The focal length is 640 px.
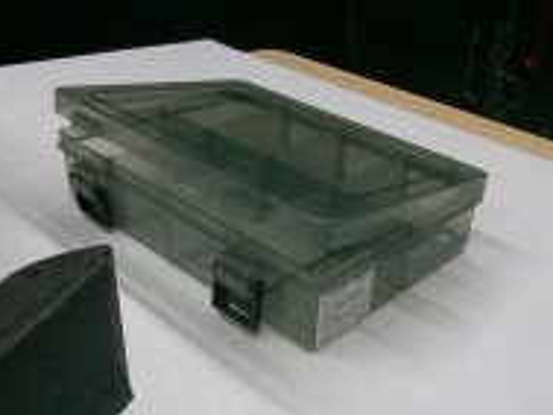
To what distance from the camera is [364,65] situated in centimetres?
172.3

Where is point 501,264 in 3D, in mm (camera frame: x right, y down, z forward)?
(123, 31, 332)

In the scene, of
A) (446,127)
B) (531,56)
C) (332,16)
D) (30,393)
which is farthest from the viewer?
(531,56)

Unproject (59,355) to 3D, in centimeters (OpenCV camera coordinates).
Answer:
(-2.4, 1.7, 7.7)

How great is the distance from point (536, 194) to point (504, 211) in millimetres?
41

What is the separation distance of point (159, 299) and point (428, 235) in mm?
127

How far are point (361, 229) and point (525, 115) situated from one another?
200.7 cm

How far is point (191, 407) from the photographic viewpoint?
24.2 centimetres

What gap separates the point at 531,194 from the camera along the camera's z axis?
40.8 centimetres

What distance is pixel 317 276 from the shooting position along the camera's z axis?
250mm

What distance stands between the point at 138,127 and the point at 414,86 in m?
1.544

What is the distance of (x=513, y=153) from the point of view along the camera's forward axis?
47.3 centimetres

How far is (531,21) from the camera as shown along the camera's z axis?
6.443ft

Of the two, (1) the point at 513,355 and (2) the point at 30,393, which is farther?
(1) the point at 513,355

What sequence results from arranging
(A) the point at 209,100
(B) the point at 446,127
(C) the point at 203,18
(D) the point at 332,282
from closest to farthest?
1. (D) the point at 332,282
2. (A) the point at 209,100
3. (B) the point at 446,127
4. (C) the point at 203,18

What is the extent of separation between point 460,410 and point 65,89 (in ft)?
0.868

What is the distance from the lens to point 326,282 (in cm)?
24.9

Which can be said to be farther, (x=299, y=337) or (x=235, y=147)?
(x=235, y=147)

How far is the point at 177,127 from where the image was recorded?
38.3cm

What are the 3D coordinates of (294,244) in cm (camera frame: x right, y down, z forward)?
(0.9, 1.6, 28.7)

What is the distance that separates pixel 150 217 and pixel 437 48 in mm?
1595

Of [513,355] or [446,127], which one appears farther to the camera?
[446,127]

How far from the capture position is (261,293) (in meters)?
0.267
